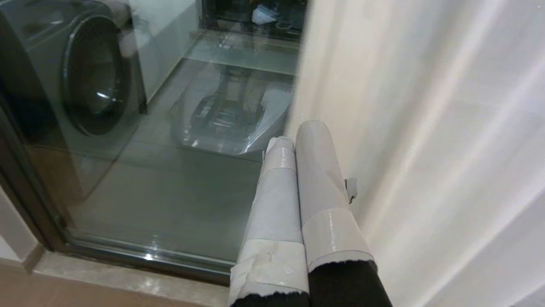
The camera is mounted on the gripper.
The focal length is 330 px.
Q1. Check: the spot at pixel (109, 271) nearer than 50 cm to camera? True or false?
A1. False.

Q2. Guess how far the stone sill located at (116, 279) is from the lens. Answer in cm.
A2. ~119.6 cm.

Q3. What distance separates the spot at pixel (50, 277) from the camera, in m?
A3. ~1.205 m.

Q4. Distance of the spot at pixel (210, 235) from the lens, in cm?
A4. ~106.5 cm.

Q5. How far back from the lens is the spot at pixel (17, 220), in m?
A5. ~1.110 m.

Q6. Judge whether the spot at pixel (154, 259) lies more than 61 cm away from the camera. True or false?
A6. True.

